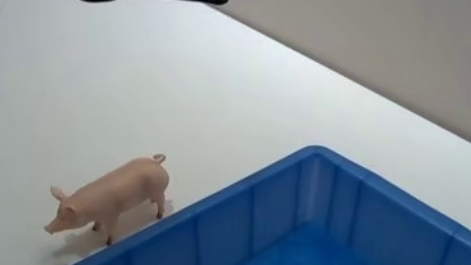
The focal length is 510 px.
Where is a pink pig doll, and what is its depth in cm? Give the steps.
Position in the image: (108, 194)
Opposite edges: (45, 229), (167, 185)
Size in the image = sqrt((167 - 45)**2 + (229 - 185)**2) = 130 px
True size ~ 8.9 cm
Distance from the camera = focal length * true size / size in the image = 510 * 8.9 / 130 = 34.9 cm
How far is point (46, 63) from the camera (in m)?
0.583
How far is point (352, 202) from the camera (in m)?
0.371
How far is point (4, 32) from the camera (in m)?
0.630
